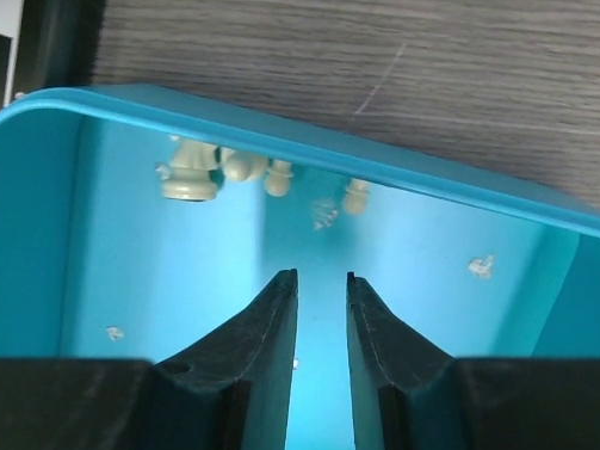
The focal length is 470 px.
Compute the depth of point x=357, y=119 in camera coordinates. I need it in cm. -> 15.9
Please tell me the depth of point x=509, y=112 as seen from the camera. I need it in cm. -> 15.7
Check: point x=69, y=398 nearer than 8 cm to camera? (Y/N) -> Y
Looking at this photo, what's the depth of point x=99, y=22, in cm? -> 15.0
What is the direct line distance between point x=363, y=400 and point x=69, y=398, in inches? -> 2.6
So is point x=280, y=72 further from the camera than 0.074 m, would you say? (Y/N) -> Y
